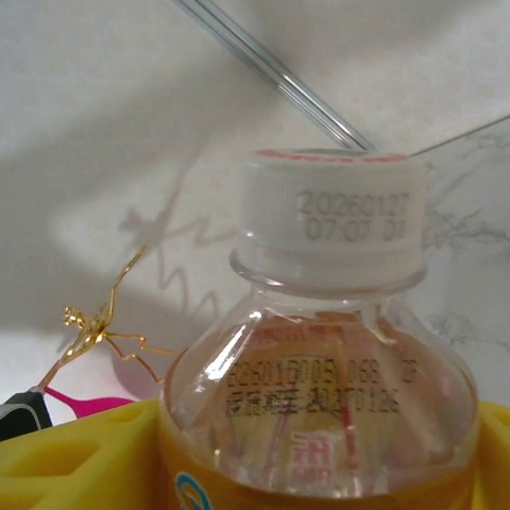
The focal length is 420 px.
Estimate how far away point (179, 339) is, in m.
0.723
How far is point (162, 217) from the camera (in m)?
0.714
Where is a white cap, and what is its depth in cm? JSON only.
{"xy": [332, 218], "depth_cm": 7.3}
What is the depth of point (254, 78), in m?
0.791
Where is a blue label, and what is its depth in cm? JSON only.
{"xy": [185, 489], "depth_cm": 6.7}
